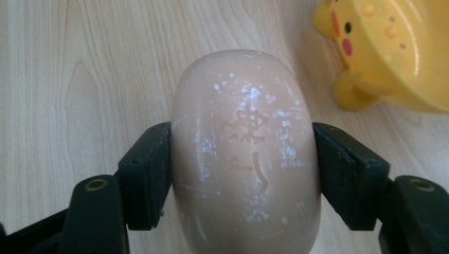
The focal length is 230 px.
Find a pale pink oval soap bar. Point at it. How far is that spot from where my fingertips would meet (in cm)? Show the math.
Where the fingertips would meet: at (242, 144), depth ≈ 11.2 cm
Pale pink oval soap bar: at (245, 166), depth ≈ 7.5 cm
Ahead = object depth - fingertip depth = 7.5 - 11.2 = -3.7 cm
Right of the fingertips ≈ -0.2 cm
Down from the fingertips ≈ 0.4 cm
Straight-line distance = √(ahead² + right² + down²) = √((-3.7)² + (-0.2)² + 0.4²) = 3.7 cm
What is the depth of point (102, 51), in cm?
16.4
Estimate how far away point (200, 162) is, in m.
0.078
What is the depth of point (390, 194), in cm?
6.6
